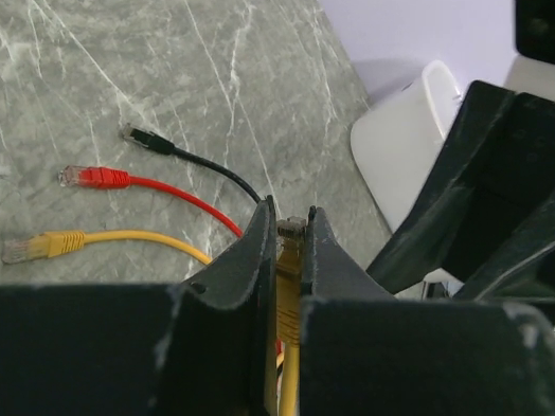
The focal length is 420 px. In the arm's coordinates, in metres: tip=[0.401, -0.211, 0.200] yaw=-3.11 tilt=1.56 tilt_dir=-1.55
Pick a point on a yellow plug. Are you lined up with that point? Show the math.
Yellow plug: pixel (52, 243)
Spot straight below the gripper: (62, 316)
Offset right in the image ~ -0.026 m
Offset up in the image ~ 0.032 m
Image right, in the arm's axes = (cos(yaw), sin(yaw)) = (cos(-3.11), sin(-3.11)) = (-1.000, -0.032)
Image up, in the arm's axes = (-sin(yaw), cos(yaw)) = (0.032, -1.000)
Move = offset right * image right + offset up * image up = -0.026 * (-1.000, -0.032) + 0.032 * (0.032, -1.000) = (0.027, -0.031) m
Goal = tip + move = (0.401, -0.211) + (0.027, -0.031) = (0.428, -0.242) m
Length of the move = sqrt(0.027**2 + (-0.031)**2) = 0.041 m
Lined up (within 0.02 m)? 0.041 >= 0.02, so no
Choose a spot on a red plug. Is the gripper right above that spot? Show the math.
Red plug: pixel (73, 177)
Spot straight below the gripper: (62, 316)
Offset right in the image ~ -0.031 m (as if seen from straight overhead; perspective puts the point's pixel right of the landing spot)
Offset up in the image ~ 0.079 m
Image right, in the arm's axes = (cos(yaw), sin(yaw)) = (cos(-3.11), sin(-3.11)) = (-1.000, -0.032)
Image up, in the arm's axes = (-sin(yaw), cos(yaw)) = (0.032, -1.000)
Move = offset right * image right + offset up * image up = -0.031 * (-1.000, -0.032) + 0.079 * (0.032, -1.000) = (0.034, -0.078) m
Goal = tip + move = (0.401, -0.211) + (0.034, -0.078) = (0.435, -0.289) m
Length of the move = sqrt(0.034**2 + (-0.078)**2) = 0.085 m
Lined up (within 0.02 m)? 0.085 >= 0.02, so no
